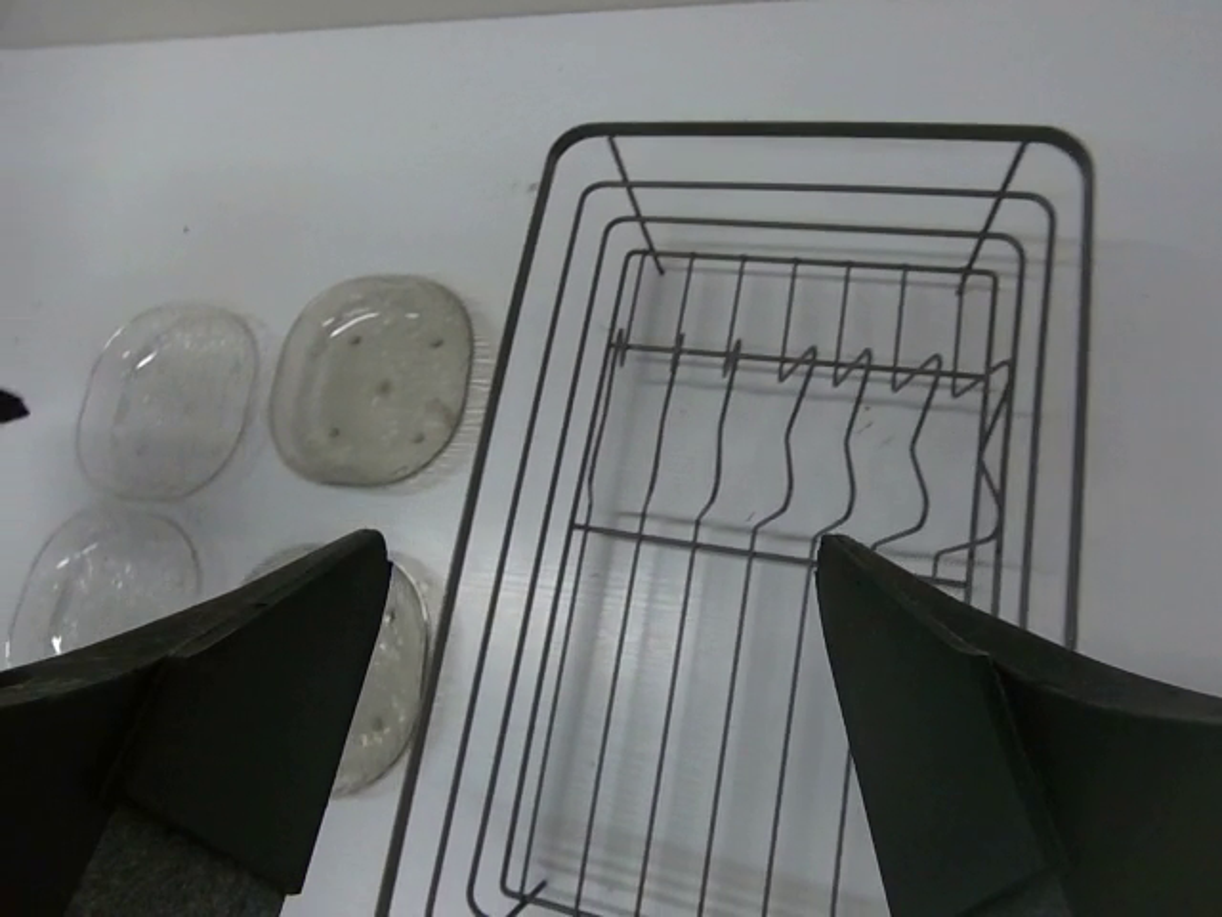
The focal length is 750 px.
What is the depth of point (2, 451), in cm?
56.0
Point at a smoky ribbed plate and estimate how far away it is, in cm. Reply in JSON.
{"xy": [375, 358], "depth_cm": 50.3}
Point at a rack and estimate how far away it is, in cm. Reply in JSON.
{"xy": [669, 686], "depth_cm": 40.2}
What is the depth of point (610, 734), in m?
0.404
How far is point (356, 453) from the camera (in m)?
0.488
